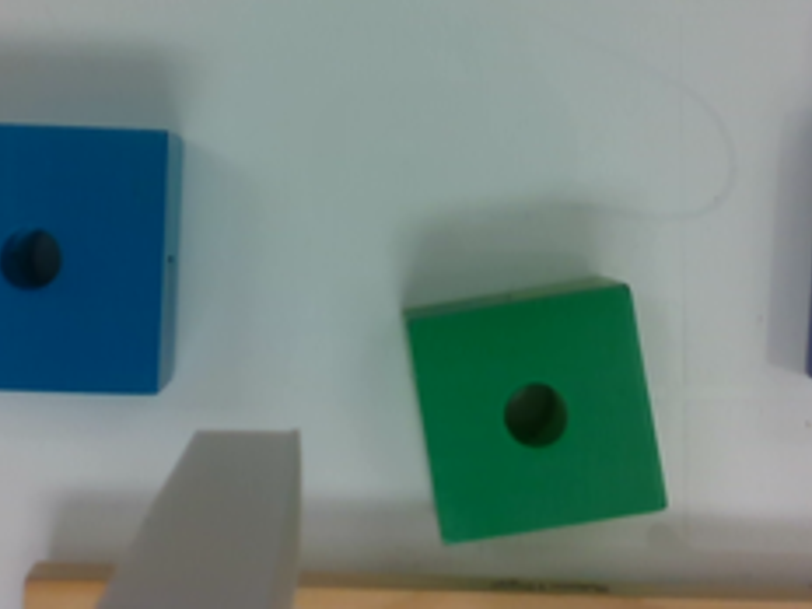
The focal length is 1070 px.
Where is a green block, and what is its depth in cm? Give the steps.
Location: (530, 376)
Endpoints: (517, 296), (556, 527)
Span in the image = √((556 - 517)² + (527 - 296)²) = 234 px
Actual span ≈ 6.0 cm
Distance from the camera = focal length × actual span / span in the image = 1070 × 6.0 / 234 = 27.4 cm
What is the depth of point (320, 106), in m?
0.308
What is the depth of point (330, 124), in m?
0.308
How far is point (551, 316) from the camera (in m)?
0.279
